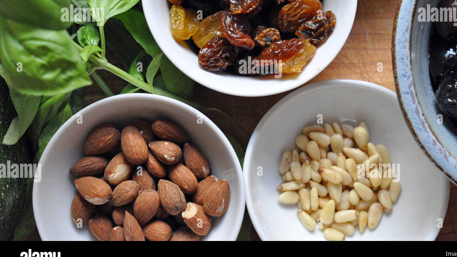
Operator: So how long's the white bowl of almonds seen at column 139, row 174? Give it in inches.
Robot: 4.1 in
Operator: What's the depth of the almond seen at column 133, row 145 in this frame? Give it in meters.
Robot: 0.296 m
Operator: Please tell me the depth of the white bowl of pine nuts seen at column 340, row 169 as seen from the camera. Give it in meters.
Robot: 0.316 m
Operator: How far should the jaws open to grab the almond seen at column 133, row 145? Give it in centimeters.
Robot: 1.3 cm
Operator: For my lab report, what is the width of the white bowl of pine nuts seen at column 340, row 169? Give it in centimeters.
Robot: 11.0 cm
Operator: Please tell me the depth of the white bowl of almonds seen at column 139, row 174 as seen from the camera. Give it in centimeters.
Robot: 30.3 cm
